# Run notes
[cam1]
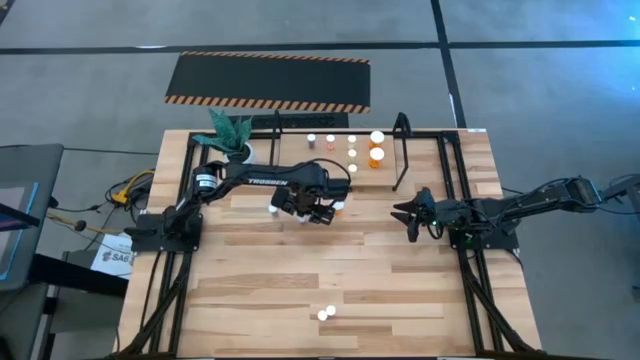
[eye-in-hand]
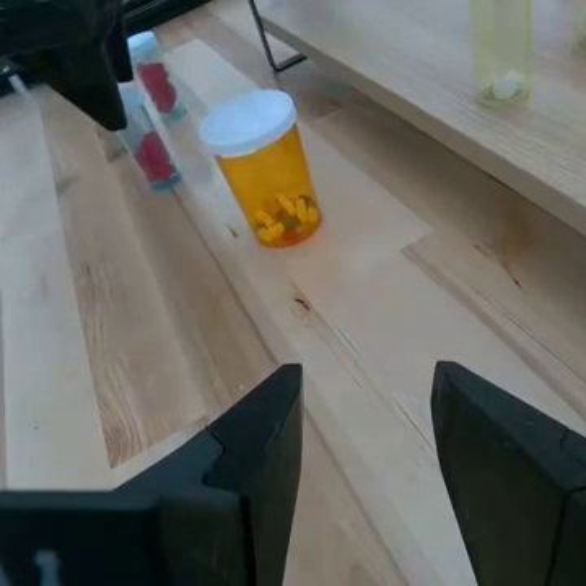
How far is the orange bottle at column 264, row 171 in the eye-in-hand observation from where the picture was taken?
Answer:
The depth is 9.7 inches.
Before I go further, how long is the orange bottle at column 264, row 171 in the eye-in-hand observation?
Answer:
I make the orange bottle at column 264, row 171 in the eye-in-hand observation about 3.1 inches.
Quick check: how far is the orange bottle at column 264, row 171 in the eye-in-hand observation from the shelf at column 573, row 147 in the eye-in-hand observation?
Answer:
Roughly 5.2 inches in a straight line.
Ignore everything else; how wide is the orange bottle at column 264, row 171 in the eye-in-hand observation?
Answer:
Roughly 1.6 inches.
